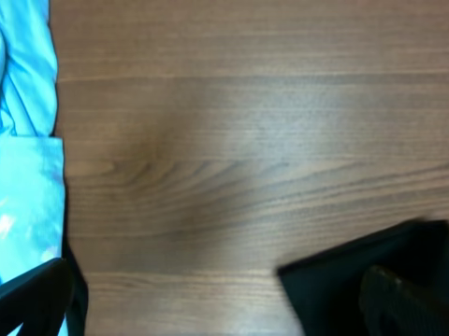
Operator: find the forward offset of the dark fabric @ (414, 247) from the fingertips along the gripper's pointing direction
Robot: 18.8 centimetres
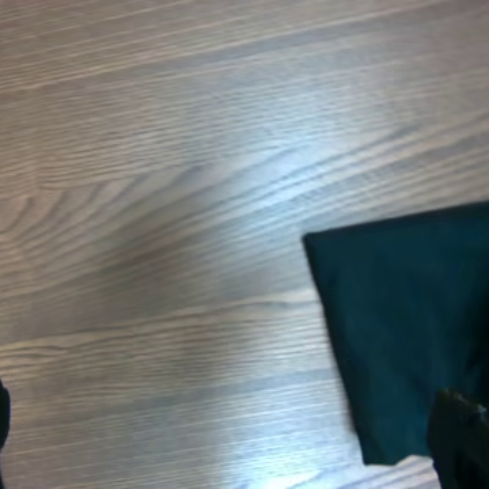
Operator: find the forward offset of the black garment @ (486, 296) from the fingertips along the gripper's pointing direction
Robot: 25.1 centimetres
